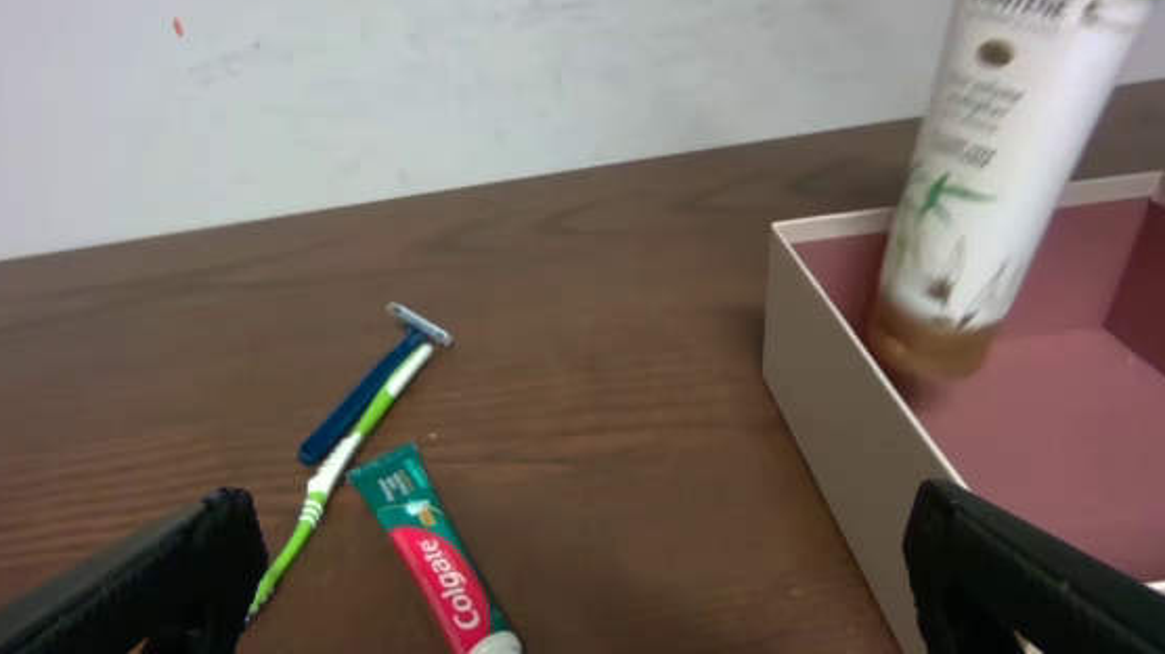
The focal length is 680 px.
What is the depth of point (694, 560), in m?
0.276
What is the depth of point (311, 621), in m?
0.270
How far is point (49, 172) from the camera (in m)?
0.558
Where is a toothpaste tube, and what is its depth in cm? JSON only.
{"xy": [390, 483], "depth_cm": 31.3}
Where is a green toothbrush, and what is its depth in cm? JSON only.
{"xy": [325, 476], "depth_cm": 32.1}
